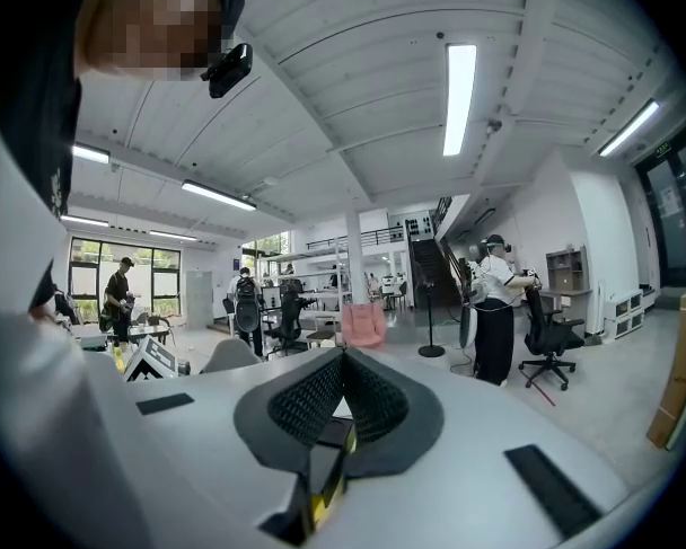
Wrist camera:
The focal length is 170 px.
Question: How far does the camera sit from the surface at x=212, y=226?
Answer: 12.5 ft

Question: Need depth of the surface at x=387, y=342 from the camera.
Answer: 10.2 ft

Question: What's the range from the camera to the surface at x=487, y=157?
Answer: 5.5 ft

